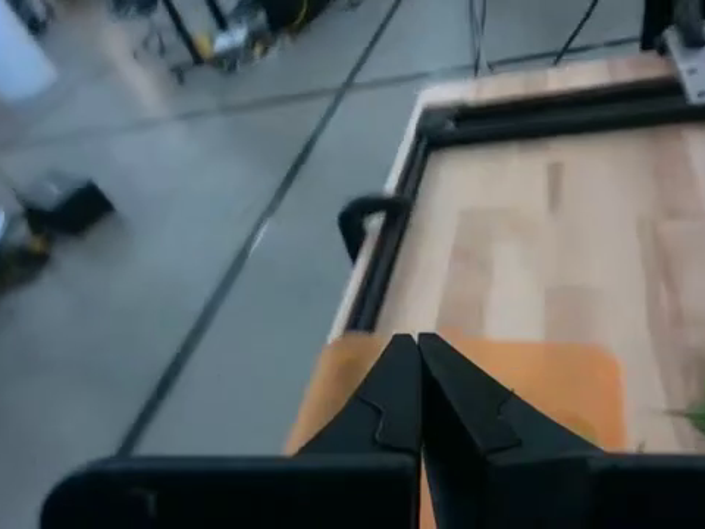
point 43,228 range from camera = 281 centimeters
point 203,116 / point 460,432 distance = 360 centimeters
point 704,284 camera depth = 34 centimeters
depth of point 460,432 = 7 centimeters
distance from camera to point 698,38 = 49 centimeters
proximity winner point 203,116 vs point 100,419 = point 100,419
